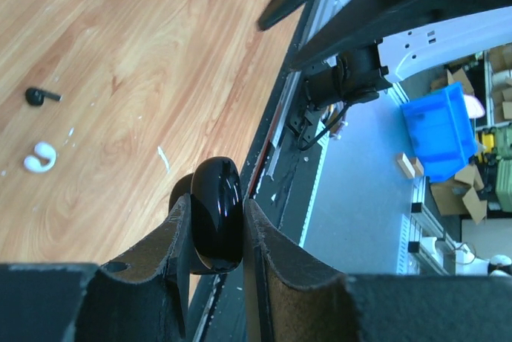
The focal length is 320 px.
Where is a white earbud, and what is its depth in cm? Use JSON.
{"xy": [40, 158], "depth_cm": 29.7}
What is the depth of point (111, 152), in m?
0.344
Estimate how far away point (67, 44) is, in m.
0.331
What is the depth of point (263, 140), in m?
0.506
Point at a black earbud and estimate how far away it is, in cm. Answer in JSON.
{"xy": [40, 96], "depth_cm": 29.8}
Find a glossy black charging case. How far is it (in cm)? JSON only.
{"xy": [217, 212], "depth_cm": 13.6}
